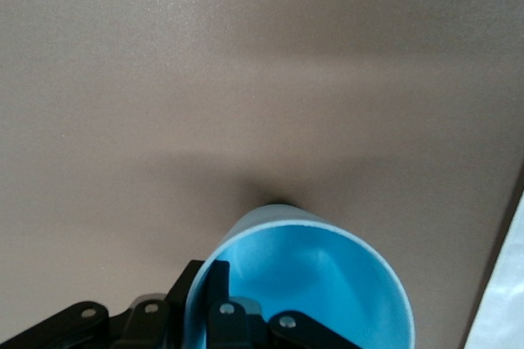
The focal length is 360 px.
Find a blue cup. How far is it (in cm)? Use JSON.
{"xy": [294, 262], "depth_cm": 20.1}
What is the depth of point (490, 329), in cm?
20.1
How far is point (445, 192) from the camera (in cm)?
17.9
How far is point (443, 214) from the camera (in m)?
0.18
